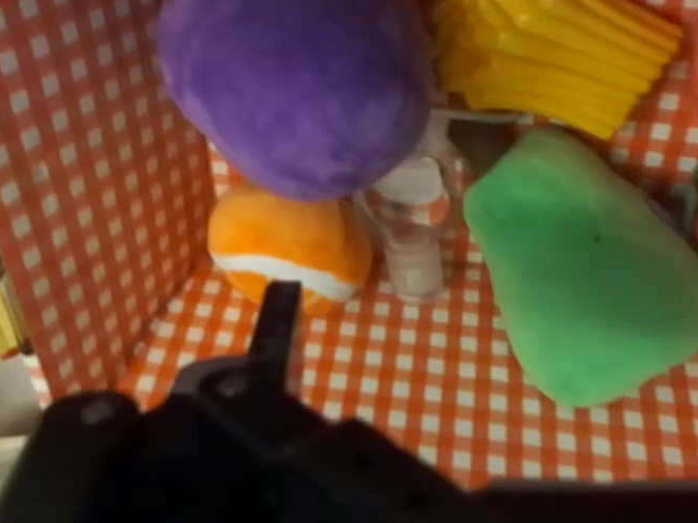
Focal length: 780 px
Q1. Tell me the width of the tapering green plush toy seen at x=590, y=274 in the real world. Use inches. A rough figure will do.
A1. about 3 in

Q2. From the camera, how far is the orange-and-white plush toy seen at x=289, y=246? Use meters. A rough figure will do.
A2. about 0.25 m

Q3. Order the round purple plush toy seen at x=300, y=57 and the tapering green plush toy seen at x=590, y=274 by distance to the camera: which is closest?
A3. the round purple plush toy

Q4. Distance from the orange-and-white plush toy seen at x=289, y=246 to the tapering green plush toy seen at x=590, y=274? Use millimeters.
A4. about 94 mm

